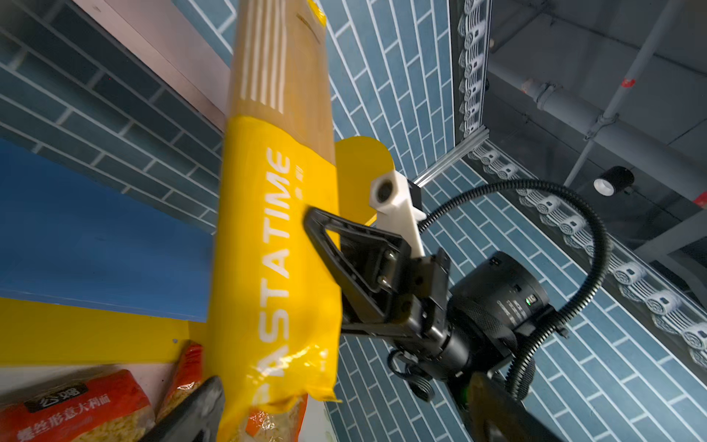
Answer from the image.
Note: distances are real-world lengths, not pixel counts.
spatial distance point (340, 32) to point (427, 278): 51cm
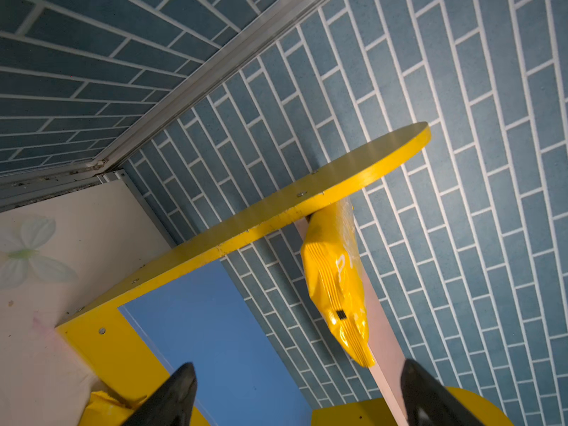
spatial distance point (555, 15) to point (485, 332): 57cm
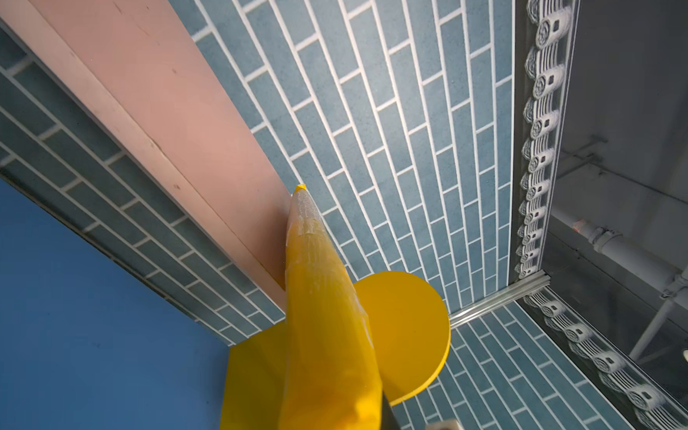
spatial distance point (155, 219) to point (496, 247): 80cm
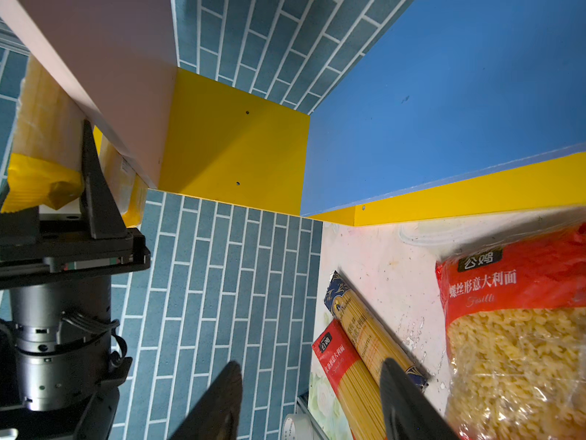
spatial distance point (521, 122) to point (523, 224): 16cm
